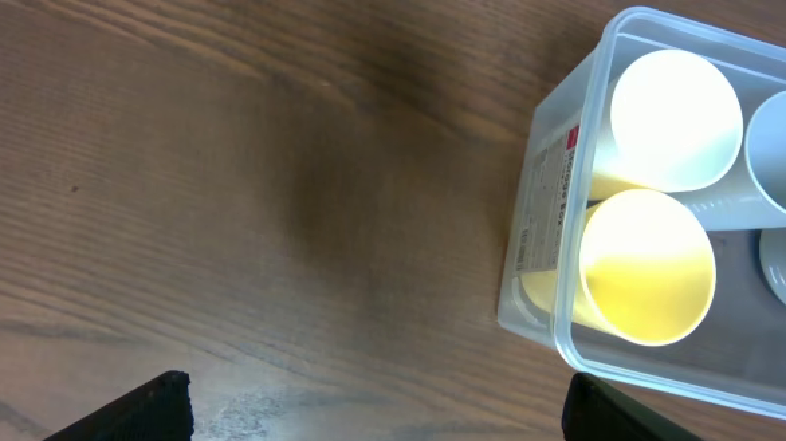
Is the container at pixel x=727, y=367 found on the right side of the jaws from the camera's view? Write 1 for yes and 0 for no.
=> 1
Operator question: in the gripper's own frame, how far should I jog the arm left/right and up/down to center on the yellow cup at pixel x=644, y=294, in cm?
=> right 15.3 centimetres, down 6.1 centimetres
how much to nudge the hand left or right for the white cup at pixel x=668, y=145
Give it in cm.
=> right 15.6 centimetres
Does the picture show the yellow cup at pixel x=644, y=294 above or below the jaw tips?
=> above
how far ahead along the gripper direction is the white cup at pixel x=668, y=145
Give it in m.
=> 0.155 metres
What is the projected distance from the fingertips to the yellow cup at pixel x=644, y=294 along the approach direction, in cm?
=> 13.5 centimetres
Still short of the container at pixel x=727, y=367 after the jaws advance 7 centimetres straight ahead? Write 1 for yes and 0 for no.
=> 1
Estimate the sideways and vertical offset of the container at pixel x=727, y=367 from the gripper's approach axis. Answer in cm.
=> right 25.7 centimetres, down 14.7 centimetres
